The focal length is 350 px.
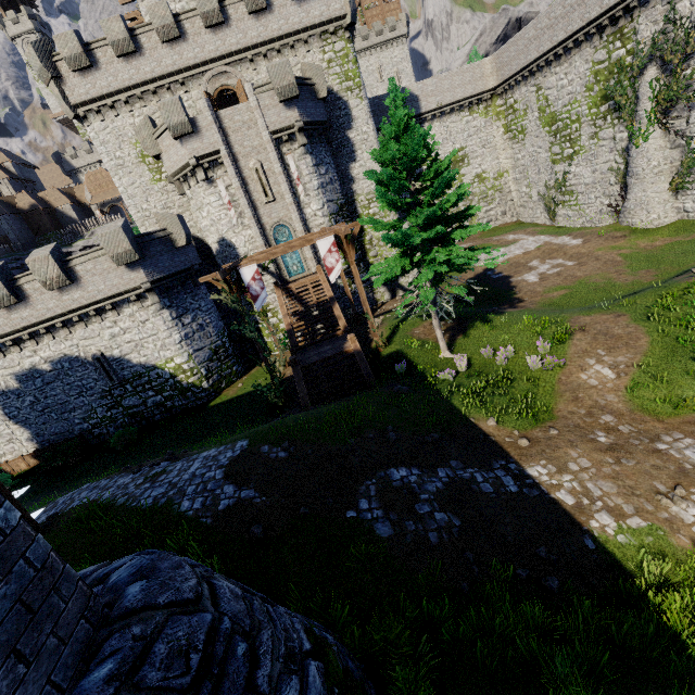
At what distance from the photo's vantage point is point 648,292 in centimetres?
1561

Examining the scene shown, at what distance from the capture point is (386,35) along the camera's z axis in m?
60.6

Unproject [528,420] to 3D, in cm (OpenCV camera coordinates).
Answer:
(596, 242, 1145)

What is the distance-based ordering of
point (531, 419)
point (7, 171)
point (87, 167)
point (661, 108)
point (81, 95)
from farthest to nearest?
1. point (87, 167)
2. point (7, 171)
3. point (81, 95)
4. point (661, 108)
5. point (531, 419)

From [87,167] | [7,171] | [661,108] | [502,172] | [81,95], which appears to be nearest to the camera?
[661,108]

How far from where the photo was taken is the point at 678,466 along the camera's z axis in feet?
28.4

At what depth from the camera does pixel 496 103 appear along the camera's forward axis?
35062 millimetres

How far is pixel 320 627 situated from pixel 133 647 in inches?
139

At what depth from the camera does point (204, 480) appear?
9.73 metres

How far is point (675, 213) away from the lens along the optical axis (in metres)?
23.2

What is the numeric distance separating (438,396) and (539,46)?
32483 millimetres

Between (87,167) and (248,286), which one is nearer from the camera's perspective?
(248,286)

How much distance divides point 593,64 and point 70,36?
115ft

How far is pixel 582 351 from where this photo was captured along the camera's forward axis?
1331cm

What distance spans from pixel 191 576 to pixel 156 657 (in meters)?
0.81

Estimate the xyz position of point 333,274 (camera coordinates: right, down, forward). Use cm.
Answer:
(-64, -346, 1641)

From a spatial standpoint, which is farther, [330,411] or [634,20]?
[634,20]

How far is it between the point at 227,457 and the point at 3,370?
20.0 m

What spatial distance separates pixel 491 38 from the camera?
62.3 metres

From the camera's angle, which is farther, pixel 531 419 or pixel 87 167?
pixel 87 167

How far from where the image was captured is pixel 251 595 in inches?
177

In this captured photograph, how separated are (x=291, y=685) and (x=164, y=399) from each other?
22.4 m

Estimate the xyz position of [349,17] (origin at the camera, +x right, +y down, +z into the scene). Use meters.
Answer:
(0.11, -22.76, 24.00)
